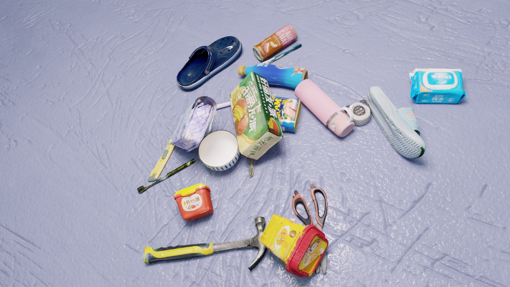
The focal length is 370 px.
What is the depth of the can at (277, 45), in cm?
120.2
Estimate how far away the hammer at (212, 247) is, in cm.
92.9
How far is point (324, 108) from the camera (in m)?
1.001
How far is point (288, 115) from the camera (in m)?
1.036
